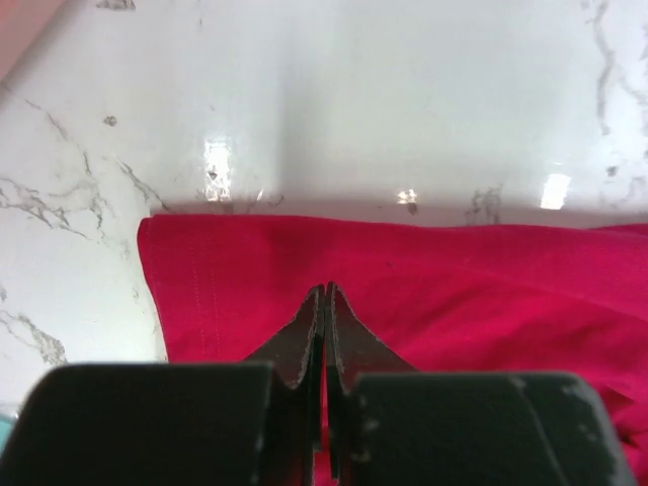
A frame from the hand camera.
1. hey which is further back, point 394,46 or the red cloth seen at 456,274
the red cloth seen at 456,274
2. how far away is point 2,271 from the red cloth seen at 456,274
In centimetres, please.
approx. 18.5 cm
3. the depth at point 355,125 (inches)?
approx. 5.8 in
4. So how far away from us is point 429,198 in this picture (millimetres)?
approx. 161 mm
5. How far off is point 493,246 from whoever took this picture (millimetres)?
approx. 150 mm
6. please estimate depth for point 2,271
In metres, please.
approx. 0.158 m
